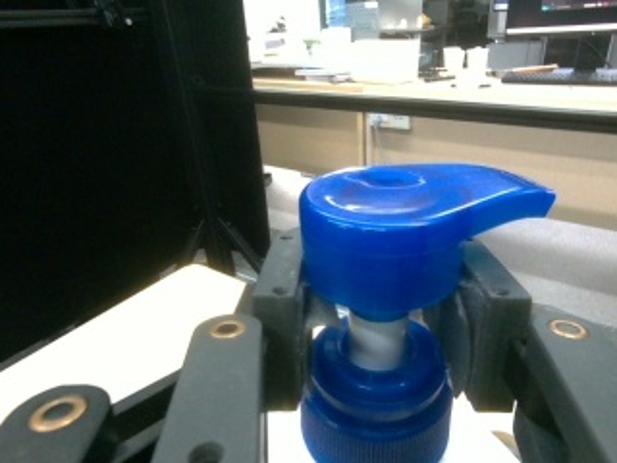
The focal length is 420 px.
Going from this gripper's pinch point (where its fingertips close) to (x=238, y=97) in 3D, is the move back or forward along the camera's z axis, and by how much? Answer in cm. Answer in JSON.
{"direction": "forward", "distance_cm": 122.0}

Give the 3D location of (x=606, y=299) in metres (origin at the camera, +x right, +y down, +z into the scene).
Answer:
(1.088, 0.250, 1.458)

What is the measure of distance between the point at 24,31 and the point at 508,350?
1.390m

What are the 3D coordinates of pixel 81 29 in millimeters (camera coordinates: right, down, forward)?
(-633, -565, 1206)

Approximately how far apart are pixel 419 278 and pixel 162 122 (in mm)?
1514

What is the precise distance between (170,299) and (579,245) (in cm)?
180.8

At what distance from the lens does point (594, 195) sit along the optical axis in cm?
126.3

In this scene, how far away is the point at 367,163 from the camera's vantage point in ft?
5.581

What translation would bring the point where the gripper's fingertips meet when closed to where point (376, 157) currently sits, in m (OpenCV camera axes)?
(0.263, -0.306, 1.567)

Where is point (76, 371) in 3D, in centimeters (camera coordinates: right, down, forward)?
(-28.5, 17.2, 53.0)

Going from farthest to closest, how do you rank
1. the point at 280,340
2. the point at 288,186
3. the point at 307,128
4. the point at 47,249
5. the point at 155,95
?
the point at 288,186 → the point at 307,128 → the point at 155,95 → the point at 47,249 → the point at 280,340

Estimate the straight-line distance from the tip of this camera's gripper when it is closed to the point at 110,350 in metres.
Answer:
0.544

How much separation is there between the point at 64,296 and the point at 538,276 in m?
1.699

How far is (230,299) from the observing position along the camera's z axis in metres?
0.633

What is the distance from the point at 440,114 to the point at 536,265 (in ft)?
3.380

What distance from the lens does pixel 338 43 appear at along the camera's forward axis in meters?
1.826

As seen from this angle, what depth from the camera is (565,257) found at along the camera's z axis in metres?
1.712

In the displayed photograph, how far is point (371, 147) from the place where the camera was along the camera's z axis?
166.1 cm

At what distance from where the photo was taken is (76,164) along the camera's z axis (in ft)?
4.176

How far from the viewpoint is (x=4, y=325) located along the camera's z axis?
1.233 m

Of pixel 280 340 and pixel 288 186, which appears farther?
pixel 288 186

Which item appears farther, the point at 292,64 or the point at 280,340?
the point at 292,64

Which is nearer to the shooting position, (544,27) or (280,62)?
(544,27)

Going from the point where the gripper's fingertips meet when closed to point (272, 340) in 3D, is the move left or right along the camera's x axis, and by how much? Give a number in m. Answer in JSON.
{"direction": "left", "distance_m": 0.022}

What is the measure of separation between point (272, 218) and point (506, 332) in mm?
2196

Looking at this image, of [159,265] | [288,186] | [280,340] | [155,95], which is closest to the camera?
[280,340]

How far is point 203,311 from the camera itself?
61.4 centimetres
